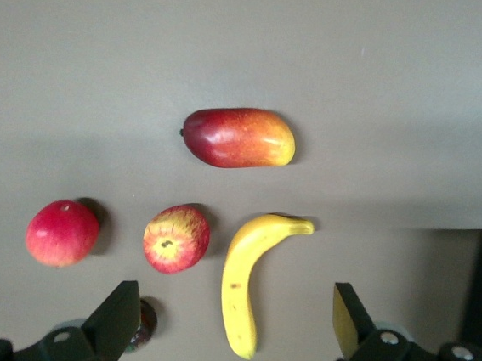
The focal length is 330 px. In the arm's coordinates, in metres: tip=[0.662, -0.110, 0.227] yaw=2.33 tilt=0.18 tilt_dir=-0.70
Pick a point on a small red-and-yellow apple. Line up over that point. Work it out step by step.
Small red-and-yellow apple: pixel (176, 237)
Where the gripper would land: (282, 207)
Offset right in the image: about -0.105 m
Offset up in the image: about -0.020 m
Image right, in the arm's axes = (cos(yaw), sin(yaw)) = (cos(2.33), sin(2.33)) = (-0.688, 0.725)
Image up, in the arm's axes = (-sin(yaw), cos(yaw)) = (-0.725, -0.688)
Move = offset right * image right + offset up * image up = -0.105 * (-0.688, 0.725) + (-0.020) * (-0.725, -0.688) = (0.087, -0.062) m
Target = tip + move = (0.662, -0.110) + (0.087, -0.062) = (0.749, -0.172) m
Distance to move = sqrt(0.087^2 + (-0.062)^2) = 0.107 m
Lined up before moving (within 0.02 m)? 0.107 >= 0.02, so no
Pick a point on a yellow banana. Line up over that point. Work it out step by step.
Yellow banana: pixel (245, 280)
Where the gripper would land: (282, 207)
Offset right in the image: about -0.040 m
Offset up in the image: about -0.078 m
Image right, in the arm's axes = (cos(yaw), sin(yaw)) = (cos(2.33), sin(2.33)) = (-0.688, 0.725)
Image up, in the arm's axes = (-sin(yaw), cos(yaw)) = (-0.725, -0.688)
Move = offset right * image right + offset up * image up = -0.040 * (-0.688, 0.725) + (-0.078) * (-0.725, -0.688) = (0.084, 0.025) m
Target = tip + move = (0.662, -0.110) + (0.084, 0.025) = (0.746, -0.085) m
Distance to move = sqrt(0.084^2 + 0.025^2) = 0.088 m
Lined up before moving (within 0.02 m)? 0.088 >= 0.02, so no
